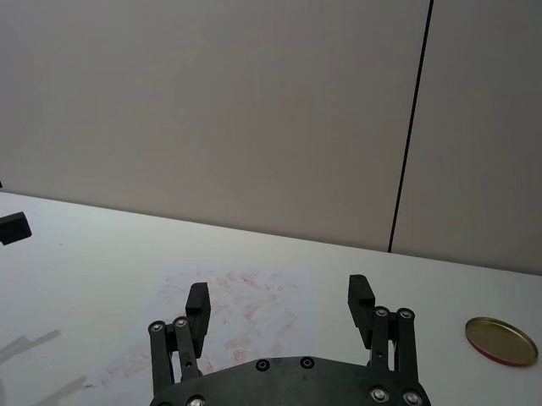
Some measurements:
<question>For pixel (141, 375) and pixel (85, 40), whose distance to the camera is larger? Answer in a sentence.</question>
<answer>That would be pixel (85, 40).</answer>
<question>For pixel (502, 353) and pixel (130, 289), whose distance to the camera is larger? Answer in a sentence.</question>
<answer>That would be pixel (130, 289).</answer>
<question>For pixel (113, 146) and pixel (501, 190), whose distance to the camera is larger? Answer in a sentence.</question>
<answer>That would be pixel (113, 146).</answer>
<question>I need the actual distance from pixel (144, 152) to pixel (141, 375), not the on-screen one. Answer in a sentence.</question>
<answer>I'd say 39.7 cm.</answer>
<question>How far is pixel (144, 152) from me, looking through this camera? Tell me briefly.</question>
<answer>Approximately 59.4 cm.</answer>
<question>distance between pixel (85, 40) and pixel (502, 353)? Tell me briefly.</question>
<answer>Straight line: 72.7 cm.</answer>
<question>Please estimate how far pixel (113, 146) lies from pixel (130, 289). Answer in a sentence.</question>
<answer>My estimate is 30.2 cm.</answer>
